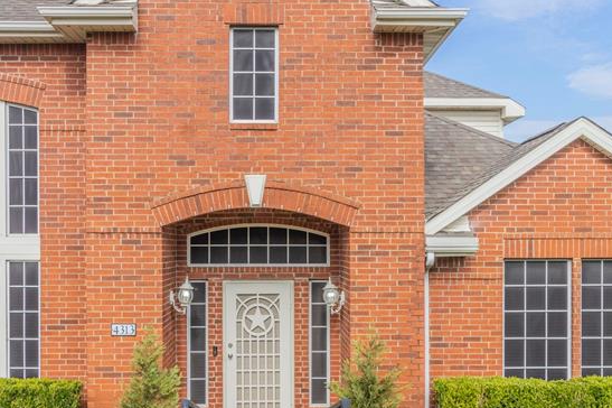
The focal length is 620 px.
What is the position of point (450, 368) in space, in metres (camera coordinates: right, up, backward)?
(2.05, -2.34, -8.72)

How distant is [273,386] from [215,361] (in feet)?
3.28

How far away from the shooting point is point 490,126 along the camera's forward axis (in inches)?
617

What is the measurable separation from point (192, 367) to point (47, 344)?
2188 mm

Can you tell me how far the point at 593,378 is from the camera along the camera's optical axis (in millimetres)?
8265

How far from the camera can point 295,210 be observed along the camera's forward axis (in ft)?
28.1

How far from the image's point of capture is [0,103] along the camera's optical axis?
29.8 ft

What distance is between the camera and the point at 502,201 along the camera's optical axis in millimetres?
8994

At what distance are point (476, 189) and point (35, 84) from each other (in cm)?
653

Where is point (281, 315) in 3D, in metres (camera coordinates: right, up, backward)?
(-0.39, -1.77, -9.67)

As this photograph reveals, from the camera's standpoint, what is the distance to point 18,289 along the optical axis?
9011mm

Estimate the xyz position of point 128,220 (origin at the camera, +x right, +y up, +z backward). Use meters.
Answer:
(-2.44, -0.23, -8.42)

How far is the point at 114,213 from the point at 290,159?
8.27ft

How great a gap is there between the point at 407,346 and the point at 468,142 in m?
4.32

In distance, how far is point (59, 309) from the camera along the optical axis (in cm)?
899

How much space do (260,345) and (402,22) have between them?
17.0 ft

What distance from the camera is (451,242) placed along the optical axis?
8.60 meters

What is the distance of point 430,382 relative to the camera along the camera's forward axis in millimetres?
8648
